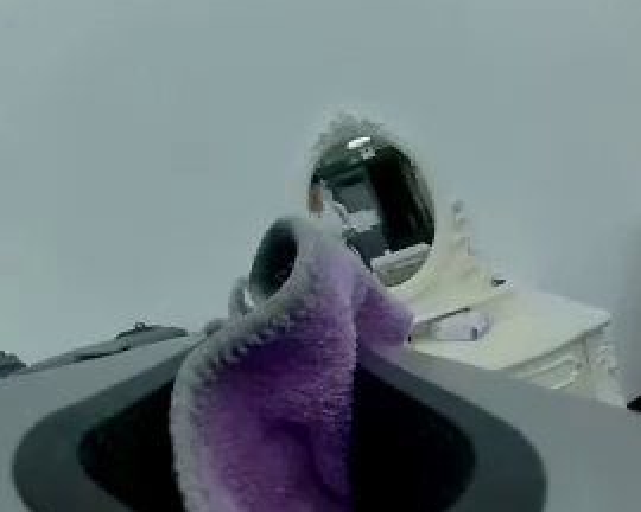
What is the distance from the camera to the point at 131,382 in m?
0.077

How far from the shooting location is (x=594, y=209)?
1.274 meters

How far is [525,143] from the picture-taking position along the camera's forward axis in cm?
127.5

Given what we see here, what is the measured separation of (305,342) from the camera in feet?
0.273

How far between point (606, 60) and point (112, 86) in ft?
7.586

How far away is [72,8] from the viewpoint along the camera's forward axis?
55.49 inches

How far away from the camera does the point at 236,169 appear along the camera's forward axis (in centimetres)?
137.0

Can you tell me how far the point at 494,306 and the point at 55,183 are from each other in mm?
1990

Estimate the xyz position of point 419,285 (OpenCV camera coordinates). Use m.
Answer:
(0.364, 0.115, 1.346)

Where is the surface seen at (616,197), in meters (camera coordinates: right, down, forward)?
(1.217, -0.177, 1.265)

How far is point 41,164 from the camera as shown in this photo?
1489 mm

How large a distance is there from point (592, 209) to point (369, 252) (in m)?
0.919

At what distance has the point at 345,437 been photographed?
9.4 cm

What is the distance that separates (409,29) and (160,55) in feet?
3.717

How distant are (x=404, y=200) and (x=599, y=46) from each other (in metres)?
1.165

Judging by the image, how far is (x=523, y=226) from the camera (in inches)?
50.96

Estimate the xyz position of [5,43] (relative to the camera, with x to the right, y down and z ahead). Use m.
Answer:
(-1.948, -1.212, 1.466)

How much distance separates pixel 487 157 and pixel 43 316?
7.068 feet
